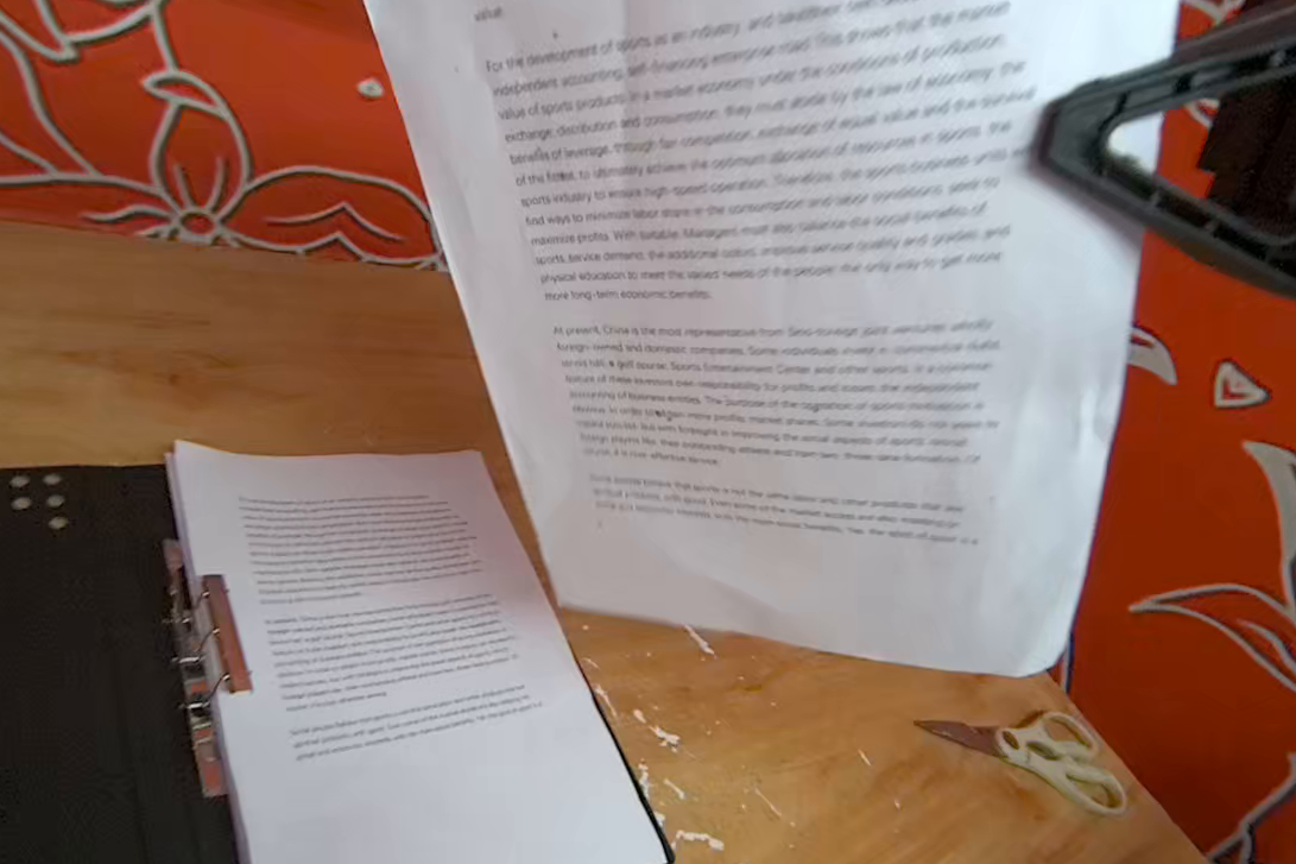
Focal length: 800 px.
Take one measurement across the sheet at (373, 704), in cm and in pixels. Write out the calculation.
Real size: about 20.9 cm
Edge pixels: (222, 733), (578, 667)
Size in the image = sqrt((578 - 222)^2 + (733 - 667)^2) = 362 px
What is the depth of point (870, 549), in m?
0.284
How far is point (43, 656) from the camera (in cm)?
38.0
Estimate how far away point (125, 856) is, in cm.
34.1
